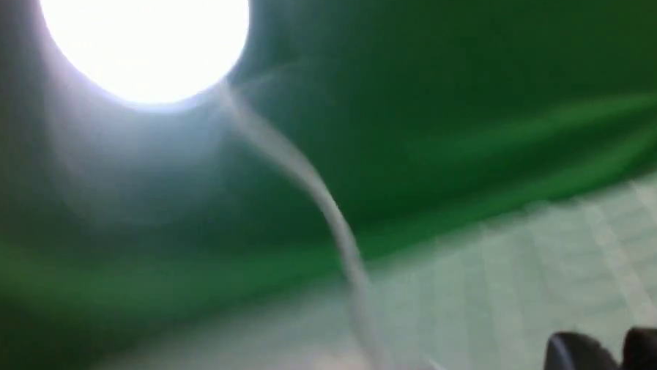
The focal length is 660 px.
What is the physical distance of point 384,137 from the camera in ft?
2.197

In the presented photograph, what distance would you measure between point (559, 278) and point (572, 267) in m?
0.017

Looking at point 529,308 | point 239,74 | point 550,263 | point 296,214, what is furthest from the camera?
point 296,214

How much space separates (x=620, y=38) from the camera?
60.8cm

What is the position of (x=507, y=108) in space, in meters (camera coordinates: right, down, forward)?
(0.176, -0.075, 0.646)

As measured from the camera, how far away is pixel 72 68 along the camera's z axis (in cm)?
65.6

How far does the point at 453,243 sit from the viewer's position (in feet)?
2.232

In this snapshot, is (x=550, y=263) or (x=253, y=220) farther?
(x=253, y=220)

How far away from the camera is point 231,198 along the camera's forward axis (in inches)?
28.04

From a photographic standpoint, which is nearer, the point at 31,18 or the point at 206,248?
the point at 31,18

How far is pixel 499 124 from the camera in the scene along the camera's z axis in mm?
653

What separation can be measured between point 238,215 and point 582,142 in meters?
0.364

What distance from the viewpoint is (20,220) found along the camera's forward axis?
0.723 metres

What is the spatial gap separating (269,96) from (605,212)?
13.24 inches

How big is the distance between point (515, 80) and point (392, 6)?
0.138 meters

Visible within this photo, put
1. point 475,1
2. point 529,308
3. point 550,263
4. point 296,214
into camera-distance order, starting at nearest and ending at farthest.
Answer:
1. point 529,308
2. point 550,263
3. point 475,1
4. point 296,214

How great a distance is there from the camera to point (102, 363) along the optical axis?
0.797 meters

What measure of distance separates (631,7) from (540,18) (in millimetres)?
81

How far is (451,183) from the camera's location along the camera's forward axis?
2.244 feet

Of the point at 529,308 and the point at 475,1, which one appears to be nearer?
the point at 529,308

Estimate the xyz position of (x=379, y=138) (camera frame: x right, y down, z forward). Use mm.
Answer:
(52, -47, 671)

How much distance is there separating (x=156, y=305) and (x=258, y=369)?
0.595 feet

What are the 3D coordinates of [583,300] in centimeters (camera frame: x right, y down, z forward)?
(19.3, 8.8, 49.3)
